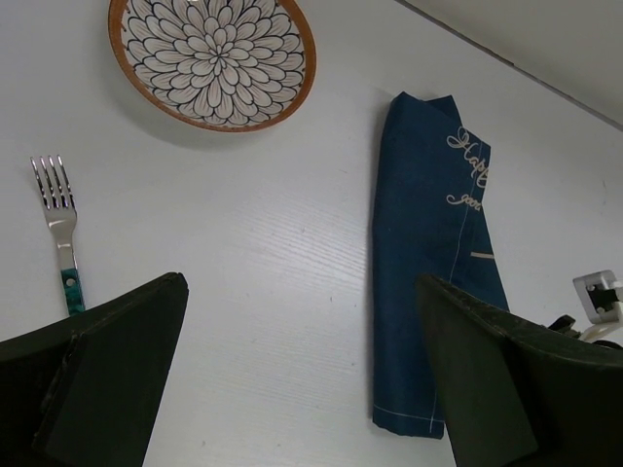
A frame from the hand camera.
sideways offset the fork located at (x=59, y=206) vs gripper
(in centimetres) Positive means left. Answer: 22
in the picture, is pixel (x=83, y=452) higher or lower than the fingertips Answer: lower
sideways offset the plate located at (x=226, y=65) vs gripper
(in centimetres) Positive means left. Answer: 9
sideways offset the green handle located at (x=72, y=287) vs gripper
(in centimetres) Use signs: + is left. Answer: 20
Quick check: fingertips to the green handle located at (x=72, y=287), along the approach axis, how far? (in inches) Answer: 4
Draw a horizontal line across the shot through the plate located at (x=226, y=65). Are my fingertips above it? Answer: no
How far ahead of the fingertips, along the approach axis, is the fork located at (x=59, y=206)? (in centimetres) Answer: 15
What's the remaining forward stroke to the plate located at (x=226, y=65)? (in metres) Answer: 0.32
